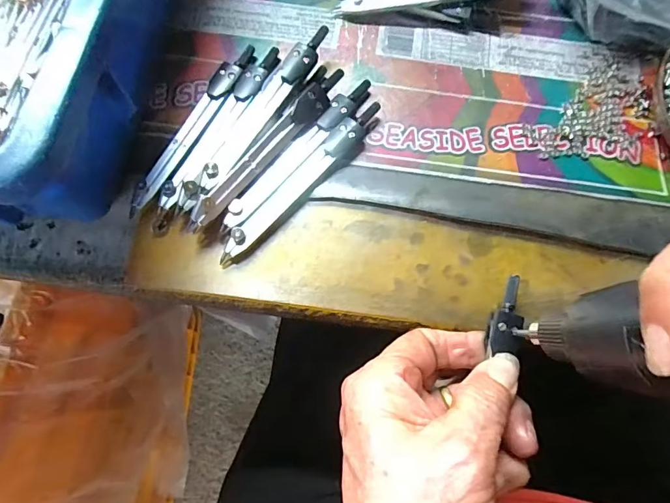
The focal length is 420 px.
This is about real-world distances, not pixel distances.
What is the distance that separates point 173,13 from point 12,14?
0.301 feet

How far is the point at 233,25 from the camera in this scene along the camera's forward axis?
0.25m

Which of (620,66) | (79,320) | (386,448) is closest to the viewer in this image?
(386,448)

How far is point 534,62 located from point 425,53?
0.07m

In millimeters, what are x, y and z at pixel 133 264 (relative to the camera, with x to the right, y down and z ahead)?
(-101, 6, 208)

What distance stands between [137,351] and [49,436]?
0.371ft

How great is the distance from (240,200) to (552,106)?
0.18 meters

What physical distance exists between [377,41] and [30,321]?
32.4 centimetres

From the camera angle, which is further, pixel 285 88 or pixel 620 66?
pixel 620 66

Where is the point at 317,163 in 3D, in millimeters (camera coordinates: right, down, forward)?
(-9, -46, 217)

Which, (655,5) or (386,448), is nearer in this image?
(386,448)

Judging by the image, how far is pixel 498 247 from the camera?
8.39 inches

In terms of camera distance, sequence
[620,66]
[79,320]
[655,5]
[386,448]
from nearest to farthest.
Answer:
[386,448], [655,5], [620,66], [79,320]

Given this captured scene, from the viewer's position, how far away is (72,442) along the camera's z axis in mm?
409

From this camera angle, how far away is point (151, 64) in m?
0.23

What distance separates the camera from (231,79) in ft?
0.75

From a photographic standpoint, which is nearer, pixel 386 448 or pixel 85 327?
pixel 386 448

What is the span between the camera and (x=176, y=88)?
23.7cm

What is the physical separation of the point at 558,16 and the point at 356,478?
0.28 meters

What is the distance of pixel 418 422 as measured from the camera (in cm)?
16.0

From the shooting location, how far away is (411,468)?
14.4 cm

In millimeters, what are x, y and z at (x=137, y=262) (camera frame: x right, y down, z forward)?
(-99, 6, 209)

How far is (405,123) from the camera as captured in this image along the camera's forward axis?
0.766 ft
